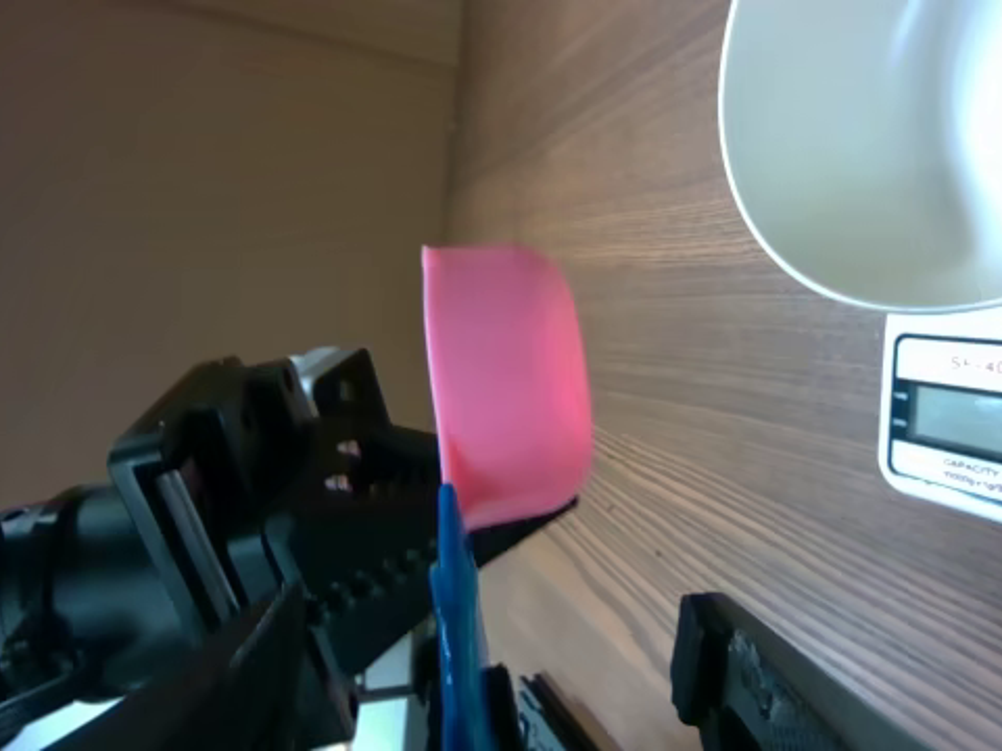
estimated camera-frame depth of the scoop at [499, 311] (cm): 15.3
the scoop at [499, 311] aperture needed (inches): 1.4
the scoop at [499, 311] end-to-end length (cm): 6.4
